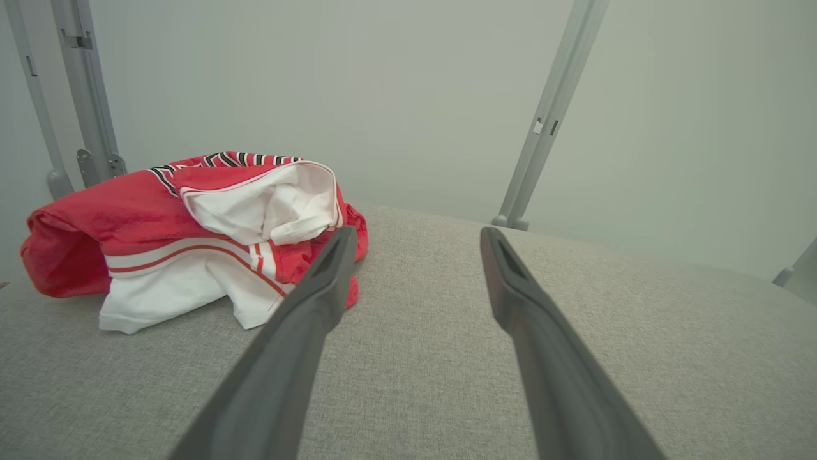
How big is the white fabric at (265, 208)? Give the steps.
Physical span ~ 9.9 cm
Edges: (200, 223), (336, 193)
Span in pixels = sqrt((336 - 200)**2 + (223 - 193)**2) = 139 px
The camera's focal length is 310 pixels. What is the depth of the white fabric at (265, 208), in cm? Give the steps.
Distance = focal length * physical span / span in pixels = 310 * 9.9 / 139 = 22.1 cm
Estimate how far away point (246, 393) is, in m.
0.058
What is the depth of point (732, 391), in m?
0.268
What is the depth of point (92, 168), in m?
0.648
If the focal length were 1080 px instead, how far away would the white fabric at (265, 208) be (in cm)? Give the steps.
Distance = focal length * physical span / span in pixels = 1080 * 9.9 / 139 = 76.9 cm
